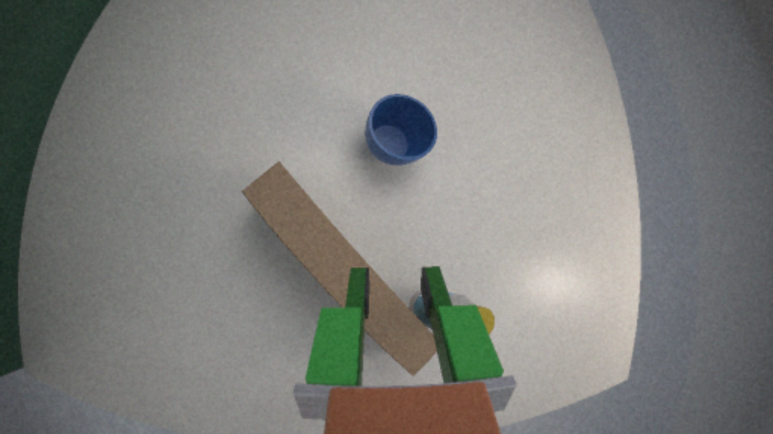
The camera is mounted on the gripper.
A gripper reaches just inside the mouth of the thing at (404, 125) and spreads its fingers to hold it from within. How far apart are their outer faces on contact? 3 inches
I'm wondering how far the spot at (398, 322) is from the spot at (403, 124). 9 inches
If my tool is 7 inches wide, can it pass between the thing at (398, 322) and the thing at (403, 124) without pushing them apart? no
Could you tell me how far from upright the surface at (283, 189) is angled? 90 degrees
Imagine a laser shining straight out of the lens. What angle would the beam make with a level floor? 71 degrees
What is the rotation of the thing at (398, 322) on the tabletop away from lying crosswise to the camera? 47 degrees
